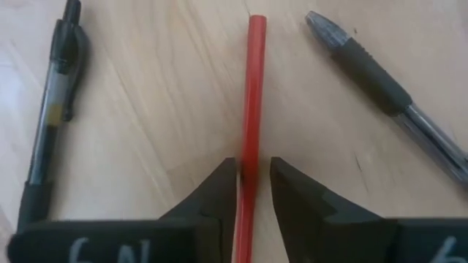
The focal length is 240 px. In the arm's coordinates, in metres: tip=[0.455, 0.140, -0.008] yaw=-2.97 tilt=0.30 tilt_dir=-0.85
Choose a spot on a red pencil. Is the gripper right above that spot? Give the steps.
Red pencil: at (251, 146)
Going straight down, the gripper lands at: (256, 170)
Offset right in the picture ≈ -0.002 m
Offset up in the picture ≈ 0.012 m
Picture right, in the arm's axes = (cos(yaw), sin(yaw)) = (cos(-2.97), sin(-2.97)) = (-0.985, -0.171)
Picture up, in the arm's axes = (-sin(yaw), cos(yaw)) = (0.171, -0.985)
Move = offset right × picture right + offset up × picture up = -0.002 × (-0.985, -0.171) + 0.012 × (0.171, -0.985) = (0.004, -0.011) m
Goal = tip + move = (0.455, 0.140) + (0.004, -0.011) = (0.459, 0.129) m
Length of the move = √(0.004² + (-0.011)²) = 0.012 m
Lined up (within 0.02 m)? 0.012 < 0.02, so yes
